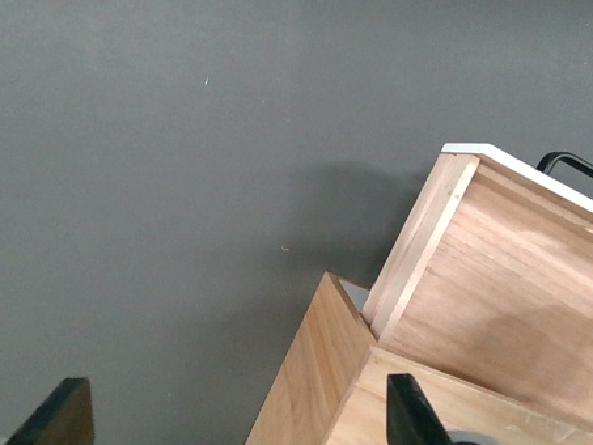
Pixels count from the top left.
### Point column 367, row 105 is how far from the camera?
approx. 56.3 cm

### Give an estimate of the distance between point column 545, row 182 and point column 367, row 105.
approx. 22.0 cm

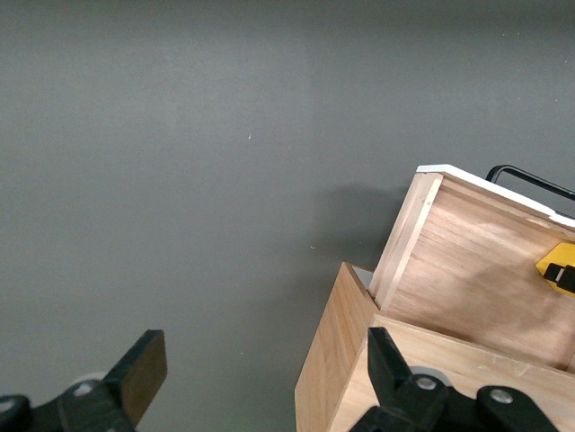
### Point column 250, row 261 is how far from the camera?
approx. 58.3 cm

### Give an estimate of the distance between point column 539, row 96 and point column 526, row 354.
approx. 38.8 cm

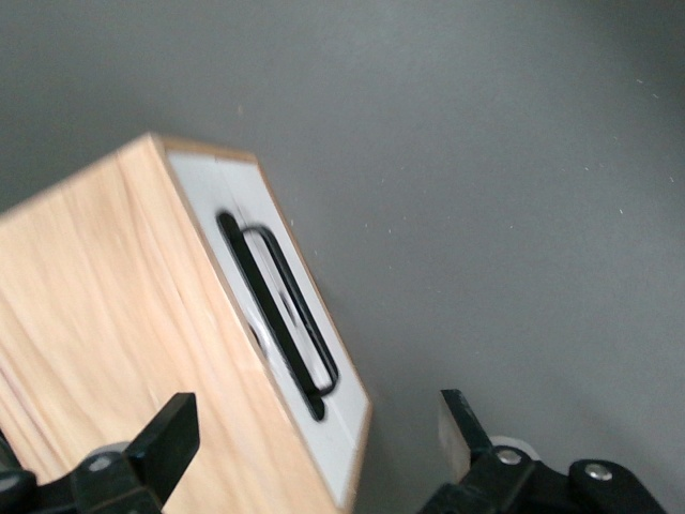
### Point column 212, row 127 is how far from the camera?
approx. 50.6 cm

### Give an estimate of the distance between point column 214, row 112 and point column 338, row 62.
approx. 16.2 cm

